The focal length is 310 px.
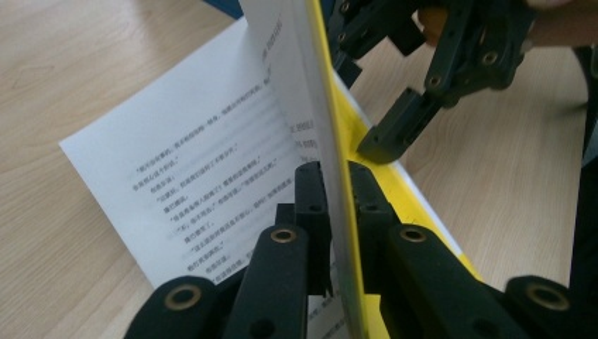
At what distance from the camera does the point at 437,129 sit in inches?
10.59

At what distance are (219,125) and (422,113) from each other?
0.10m

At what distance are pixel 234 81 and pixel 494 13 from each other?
0.12 meters

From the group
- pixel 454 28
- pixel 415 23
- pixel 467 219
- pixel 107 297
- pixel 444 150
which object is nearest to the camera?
pixel 454 28

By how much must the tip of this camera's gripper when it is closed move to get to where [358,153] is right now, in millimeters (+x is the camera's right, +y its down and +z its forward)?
(20, -16, 40)

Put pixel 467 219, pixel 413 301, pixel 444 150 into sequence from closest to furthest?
pixel 413 301, pixel 467 219, pixel 444 150

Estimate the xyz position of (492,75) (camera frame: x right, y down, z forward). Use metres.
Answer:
(0.081, -0.040, 0.128)

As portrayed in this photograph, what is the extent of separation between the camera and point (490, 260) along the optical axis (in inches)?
8.47

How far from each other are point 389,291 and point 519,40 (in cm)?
12.5

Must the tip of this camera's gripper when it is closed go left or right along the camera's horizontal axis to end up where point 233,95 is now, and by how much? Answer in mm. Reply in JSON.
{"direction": "left", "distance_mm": 42}

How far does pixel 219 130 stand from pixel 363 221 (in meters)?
0.09

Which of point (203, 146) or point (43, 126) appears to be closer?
point (203, 146)

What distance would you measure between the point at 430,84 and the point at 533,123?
0.740 ft

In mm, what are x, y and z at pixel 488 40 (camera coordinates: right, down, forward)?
(80, -55, 129)

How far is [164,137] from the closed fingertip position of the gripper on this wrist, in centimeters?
8.1

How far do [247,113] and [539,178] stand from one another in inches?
10.16

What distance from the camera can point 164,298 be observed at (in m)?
0.06

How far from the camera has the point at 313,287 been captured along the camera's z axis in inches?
3.05

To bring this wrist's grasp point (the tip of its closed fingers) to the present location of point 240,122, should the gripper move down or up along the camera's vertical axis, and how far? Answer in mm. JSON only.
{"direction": "up", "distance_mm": 30}

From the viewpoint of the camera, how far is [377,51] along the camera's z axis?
0.31m

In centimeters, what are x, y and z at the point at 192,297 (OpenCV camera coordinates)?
(-2.1, 2.5, 5.9)

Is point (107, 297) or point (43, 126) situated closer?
point (107, 297)

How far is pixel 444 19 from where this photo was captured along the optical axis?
17.3 centimetres

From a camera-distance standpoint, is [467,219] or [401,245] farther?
[467,219]

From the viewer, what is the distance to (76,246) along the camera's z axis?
179 mm

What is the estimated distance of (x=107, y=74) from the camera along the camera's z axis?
0.24 meters

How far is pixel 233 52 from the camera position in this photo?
0.16 meters
